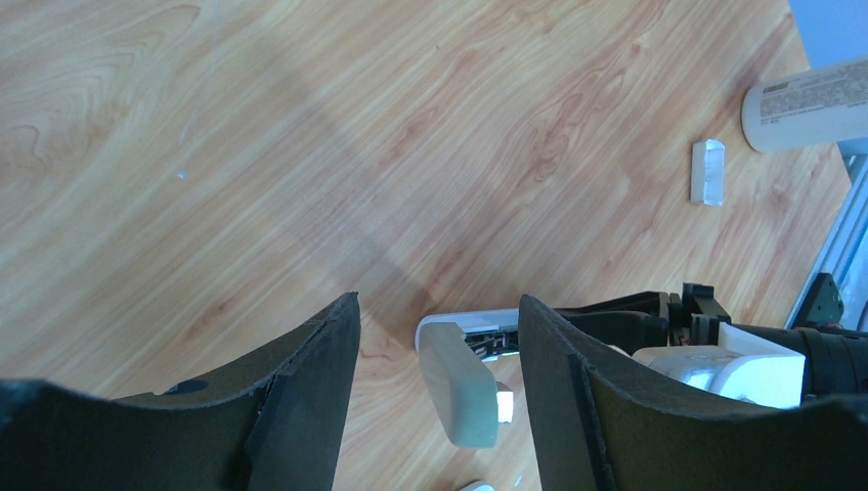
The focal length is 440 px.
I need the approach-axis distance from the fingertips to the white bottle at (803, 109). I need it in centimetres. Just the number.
27.3

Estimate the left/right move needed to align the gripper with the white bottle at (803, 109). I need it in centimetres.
right 33.2

